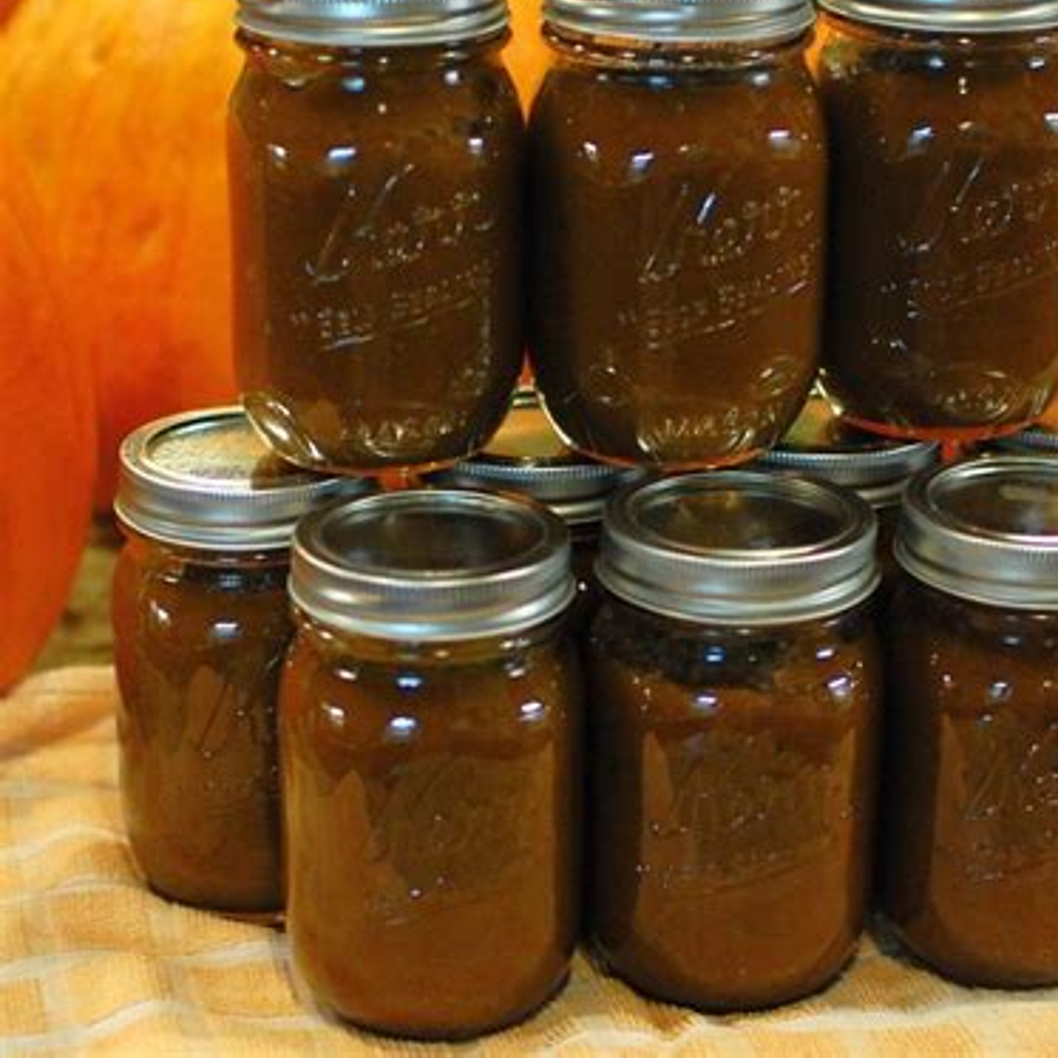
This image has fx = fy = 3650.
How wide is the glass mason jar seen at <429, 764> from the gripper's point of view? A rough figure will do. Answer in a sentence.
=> Side to side, the width of the glass mason jar seen at <429, 764> is about 3 inches.
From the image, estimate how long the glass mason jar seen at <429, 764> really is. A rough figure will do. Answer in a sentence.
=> A ruler laid along the glass mason jar seen at <429, 764> would read about 5 inches.
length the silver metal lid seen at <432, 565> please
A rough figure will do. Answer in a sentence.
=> End to end, the silver metal lid seen at <432, 565> spans about 3 inches.
